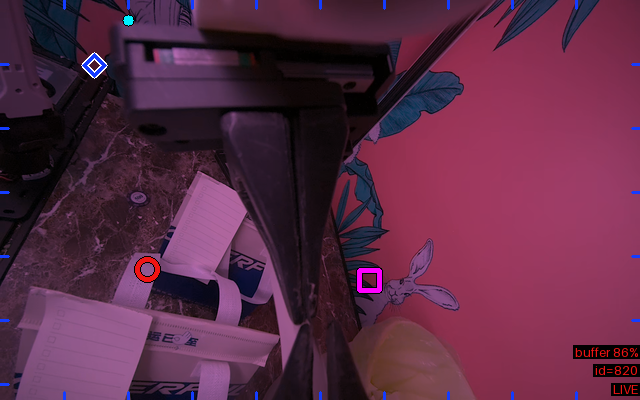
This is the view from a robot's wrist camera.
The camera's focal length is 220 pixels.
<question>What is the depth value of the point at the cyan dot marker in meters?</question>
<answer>0.496 meters</answer>
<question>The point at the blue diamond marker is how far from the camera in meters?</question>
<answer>0.553 meters</answer>
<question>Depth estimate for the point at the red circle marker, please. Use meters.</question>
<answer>0.226 meters</answer>
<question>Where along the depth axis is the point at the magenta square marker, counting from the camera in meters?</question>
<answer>0.718 meters</answer>
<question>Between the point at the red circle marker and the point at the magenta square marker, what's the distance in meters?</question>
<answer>0.621 meters</answer>
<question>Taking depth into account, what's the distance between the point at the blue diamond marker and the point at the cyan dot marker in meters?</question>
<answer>0.154 meters</answer>
